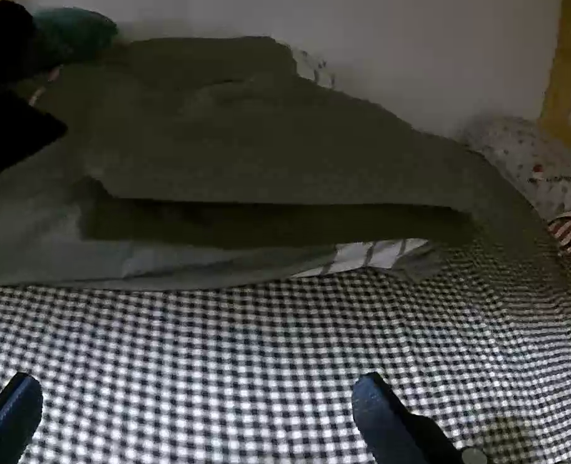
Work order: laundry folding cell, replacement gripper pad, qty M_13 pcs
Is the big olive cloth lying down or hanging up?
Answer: lying down
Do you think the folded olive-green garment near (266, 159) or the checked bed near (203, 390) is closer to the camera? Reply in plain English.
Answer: The checked bed is closer.
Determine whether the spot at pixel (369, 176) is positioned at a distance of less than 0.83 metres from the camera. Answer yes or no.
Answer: yes
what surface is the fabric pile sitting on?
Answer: It's on a surface covered with a small black-and-white checked cloth, likely a bed.
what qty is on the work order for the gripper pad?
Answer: The work order lists M_13 pcs.
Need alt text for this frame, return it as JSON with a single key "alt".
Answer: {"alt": "Dim wrist-camera view of dark olive fabric lying on a black-and-white checked cloth, with dark gripper tips at the lower edge"}
